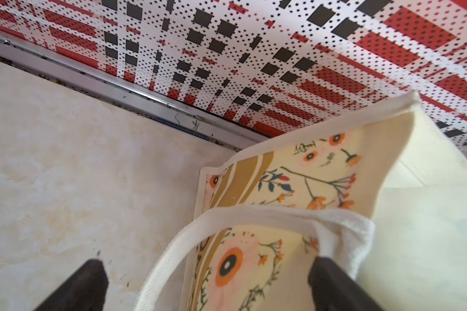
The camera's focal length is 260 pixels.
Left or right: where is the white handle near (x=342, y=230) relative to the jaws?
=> right
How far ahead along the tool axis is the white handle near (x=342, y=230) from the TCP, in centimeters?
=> 2.2
